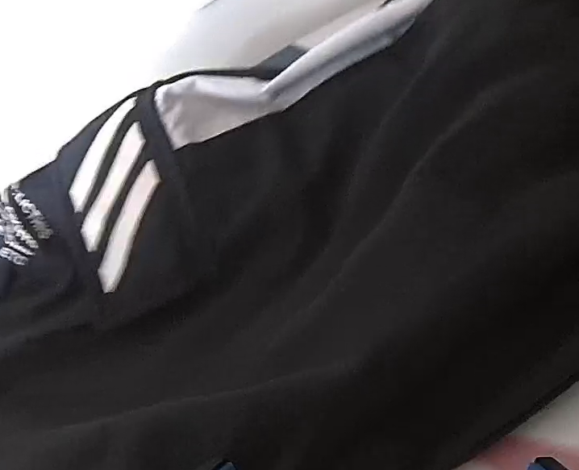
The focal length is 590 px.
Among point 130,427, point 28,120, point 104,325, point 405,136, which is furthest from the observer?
point 28,120

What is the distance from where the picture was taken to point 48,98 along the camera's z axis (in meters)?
0.493

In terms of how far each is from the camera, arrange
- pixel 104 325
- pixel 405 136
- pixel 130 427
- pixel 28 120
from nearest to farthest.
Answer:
pixel 130 427
pixel 405 136
pixel 104 325
pixel 28 120

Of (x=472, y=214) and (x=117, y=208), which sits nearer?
(x=472, y=214)

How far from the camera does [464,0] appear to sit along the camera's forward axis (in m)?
0.222

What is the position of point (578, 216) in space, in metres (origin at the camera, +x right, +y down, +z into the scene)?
(0.079, -0.007, 0.157)

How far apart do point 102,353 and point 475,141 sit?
0.173 m

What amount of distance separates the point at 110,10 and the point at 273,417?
40.0 cm

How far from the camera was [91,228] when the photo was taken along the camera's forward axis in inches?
10.76

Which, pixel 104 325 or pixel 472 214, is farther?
pixel 104 325

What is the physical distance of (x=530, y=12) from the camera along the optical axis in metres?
0.201

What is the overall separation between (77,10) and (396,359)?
16.37 inches

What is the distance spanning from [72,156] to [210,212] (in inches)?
3.59

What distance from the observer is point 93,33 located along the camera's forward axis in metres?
0.466

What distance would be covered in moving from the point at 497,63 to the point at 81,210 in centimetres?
19.2

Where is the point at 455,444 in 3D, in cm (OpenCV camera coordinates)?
(4.5, 5.8, 15.7)

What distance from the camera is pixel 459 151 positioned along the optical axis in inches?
7.31

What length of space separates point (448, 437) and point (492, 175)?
0.079 metres

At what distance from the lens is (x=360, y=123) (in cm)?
23.5

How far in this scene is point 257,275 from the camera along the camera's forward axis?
232 millimetres

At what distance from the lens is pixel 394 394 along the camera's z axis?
161 millimetres

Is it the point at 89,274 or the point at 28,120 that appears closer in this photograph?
the point at 89,274

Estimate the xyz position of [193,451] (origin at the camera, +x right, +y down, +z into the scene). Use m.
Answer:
(-0.028, 0.059, 0.161)
